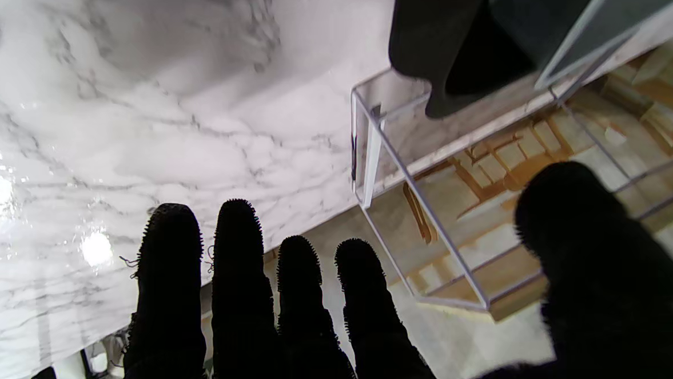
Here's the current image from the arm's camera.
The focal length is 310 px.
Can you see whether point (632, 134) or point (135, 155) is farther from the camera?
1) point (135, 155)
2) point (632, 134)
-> 2)
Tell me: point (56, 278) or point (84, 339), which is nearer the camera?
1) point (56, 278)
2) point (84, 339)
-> 1)
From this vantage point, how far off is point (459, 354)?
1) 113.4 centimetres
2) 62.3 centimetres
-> 2)
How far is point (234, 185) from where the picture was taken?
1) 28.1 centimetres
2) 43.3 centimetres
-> 1)
